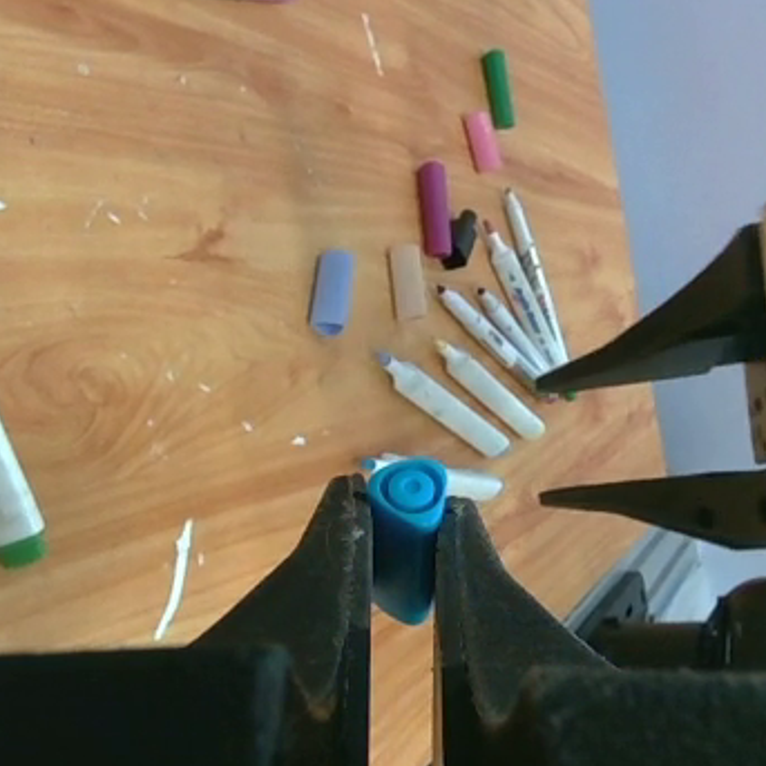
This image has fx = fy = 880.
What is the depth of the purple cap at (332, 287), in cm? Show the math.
Physical span ≈ 3.2 cm
Edge pixels: (326, 336), (337, 250)
Apparent span = √((337 − 326)² + (336 − 250)²) = 87 px
Depth = focal length × physical span ÷ apparent span = 880 × 3.2 ÷ 87 = 32.4 cm
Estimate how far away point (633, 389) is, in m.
0.668
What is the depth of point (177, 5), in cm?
27.0
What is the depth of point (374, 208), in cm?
35.9
